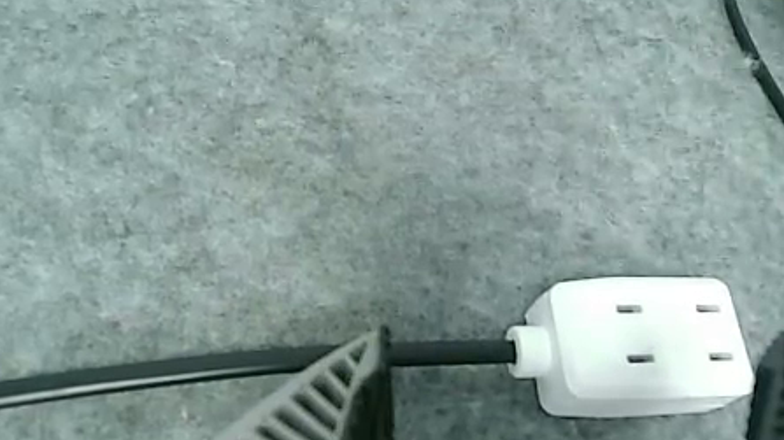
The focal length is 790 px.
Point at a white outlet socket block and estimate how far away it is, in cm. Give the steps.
Position in the image: (637, 349)
Edge pixels: (632, 277), (632, 416)
Span in the image = 416 - 277 = 139 px
Physical span ≈ 3.2 cm
Depth = focal length · physical span / span in the image = 790 · 3.2 / 139 = 18.2 cm
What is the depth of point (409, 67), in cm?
22.0
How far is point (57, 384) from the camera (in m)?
0.155
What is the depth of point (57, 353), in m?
0.159
